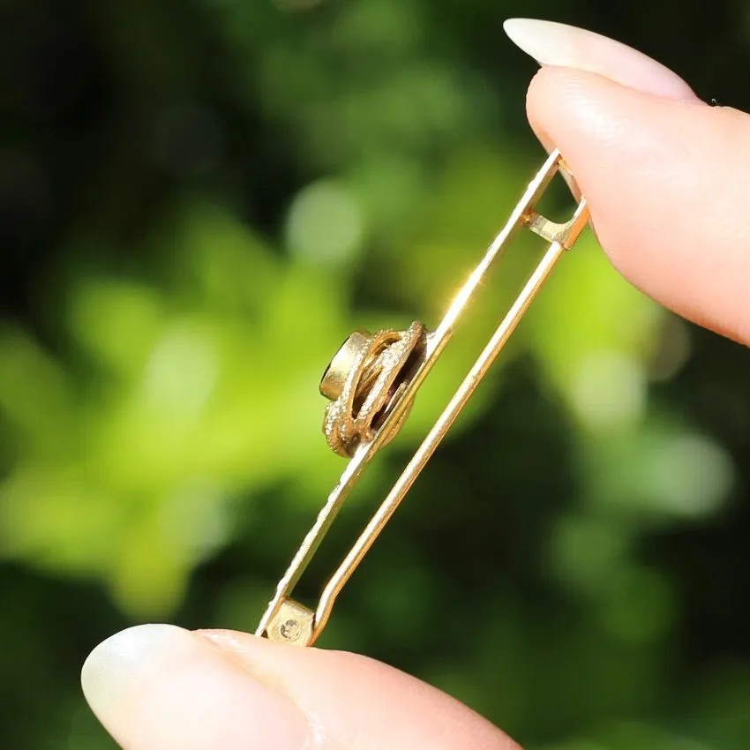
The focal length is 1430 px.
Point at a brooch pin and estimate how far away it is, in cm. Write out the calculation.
Location: (390, 398)
Edges: (256, 634), (559, 154)
Apparent size = √((559 - 256)² + (634 - 154)²) = 568 px
Physical size ≈ 4.3 cm
Distance = focal length × physical size / apparent size = 1430 × 4.3 / 568 = 10.8 cm
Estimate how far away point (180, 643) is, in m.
0.109
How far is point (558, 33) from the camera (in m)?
0.120
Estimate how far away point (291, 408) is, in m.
0.147
